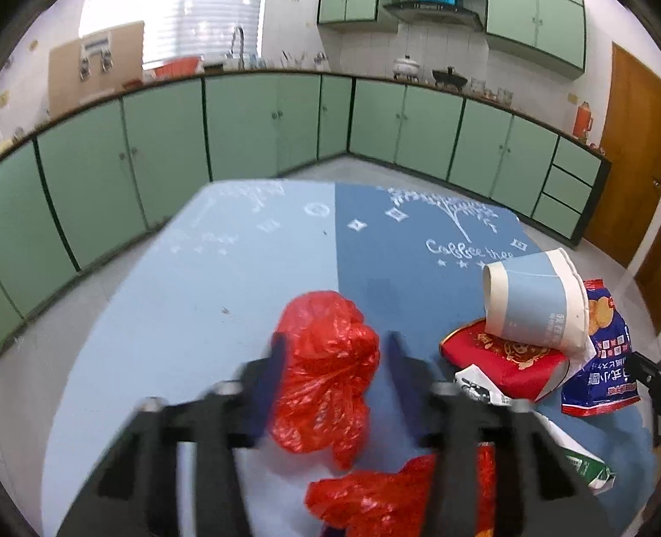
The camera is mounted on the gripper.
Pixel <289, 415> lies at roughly 107 mm from the camera.
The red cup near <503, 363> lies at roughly 137 mm from the camera.
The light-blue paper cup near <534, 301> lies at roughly 129 mm from the camera.
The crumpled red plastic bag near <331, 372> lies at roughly 124 mm from the camera.
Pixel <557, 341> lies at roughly 116 mm from the camera.
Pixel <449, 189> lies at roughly 1893 mm from the camera.
